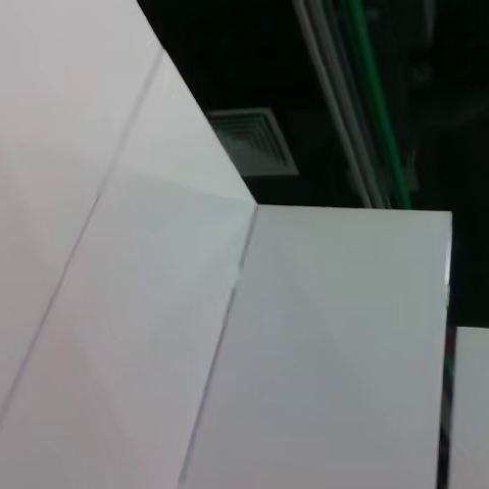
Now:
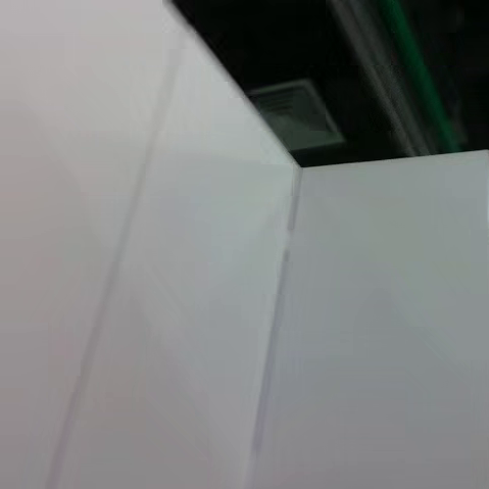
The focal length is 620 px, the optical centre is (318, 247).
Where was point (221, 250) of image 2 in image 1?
[168, 284]
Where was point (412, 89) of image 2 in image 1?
[372, 132]
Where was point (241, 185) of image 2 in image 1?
[197, 217]
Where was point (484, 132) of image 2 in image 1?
[434, 182]
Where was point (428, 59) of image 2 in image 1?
[389, 106]
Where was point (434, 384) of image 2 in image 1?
[373, 446]
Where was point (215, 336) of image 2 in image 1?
[152, 376]
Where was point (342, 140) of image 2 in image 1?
[296, 173]
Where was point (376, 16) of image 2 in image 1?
[344, 58]
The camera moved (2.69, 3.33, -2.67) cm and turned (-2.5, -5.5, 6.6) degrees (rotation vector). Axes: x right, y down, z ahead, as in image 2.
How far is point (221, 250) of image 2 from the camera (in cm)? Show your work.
In image 1: (168, 284)
Lens distortion: small
Corrected for the turn = (168, 284) rotated by (2.5, 5.5, -6.6) degrees = (233, 270)
Disparity in y = 270 − 250 = 20 px
Pixels from centre = 270 − 247 = 23 px
Depth = (focal length × move down − pixels from centre × move ahead) / disparity = (620 × 3.33 − 23 × (-2.67)) / 20 = (2064.6 − (-61.41)) / 20 = 2126.01 / 20 = 106.3 cm
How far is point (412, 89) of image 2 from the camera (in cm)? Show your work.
In image 1: (372, 132)
Lens distortion: small
Corrected for the turn = (372, 132) rotated by (2.5, 5.5, -6.6) degrees = (418, 93)
Disparity in x = 418 − 412 = 6 px, too small to triangulate
Depth by eye ≈ 379.7 cm
